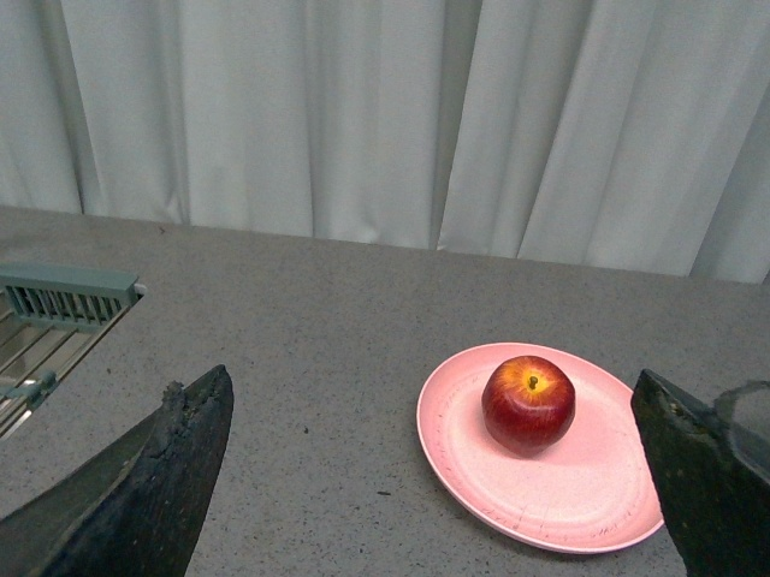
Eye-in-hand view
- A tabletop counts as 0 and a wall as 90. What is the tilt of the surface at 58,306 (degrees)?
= 88
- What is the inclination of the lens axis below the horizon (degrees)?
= 32
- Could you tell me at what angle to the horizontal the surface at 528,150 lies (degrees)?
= 89
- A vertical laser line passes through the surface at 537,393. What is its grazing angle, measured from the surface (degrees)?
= 74
